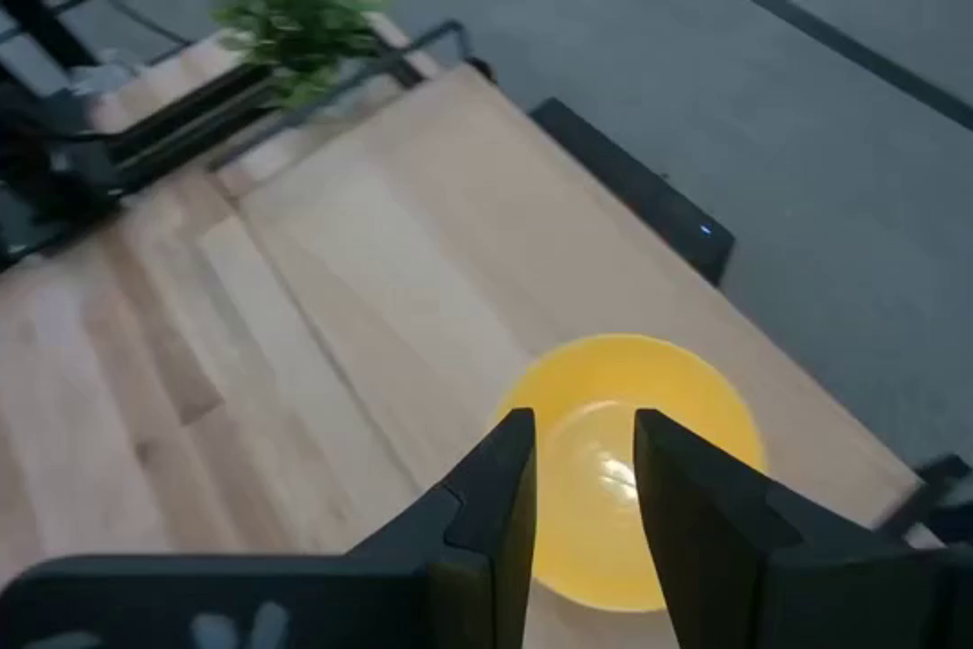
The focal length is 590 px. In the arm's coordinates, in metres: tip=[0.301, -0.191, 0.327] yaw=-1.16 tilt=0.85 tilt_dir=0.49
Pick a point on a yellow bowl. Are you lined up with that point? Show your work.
Yellow bowl: at (620, 471)
Where the gripper would land if lowered straight down: (585, 549)
Offset right in the picture ≈ 0.019 m
Offset up in the picture ≈ 0.036 m
Picture right, in the arm's axes = (cos(yaw), sin(yaw)) = (cos(-1.16), sin(-1.16)) = (0.399, -0.917)
Picture up, in the arm's axes = (-sin(yaw), cos(yaw)) = (0.917, 0.399)
Move = offset right * picture right + offset up * picture up = 0.019 * (0.399, -0.917) + 0.036 * (0.917, 0.399) = (0.041, -0.003) m
New position = tip + move = (0.301, -0.191) + (0.041, -0.003) = (0.342, -0.194) m
Length of the move = sqrt(0.041^2 + (-0.003)^2) = 0.041 m
Lined up (within 0.02 m)? 0.041 >= 0.02, so no
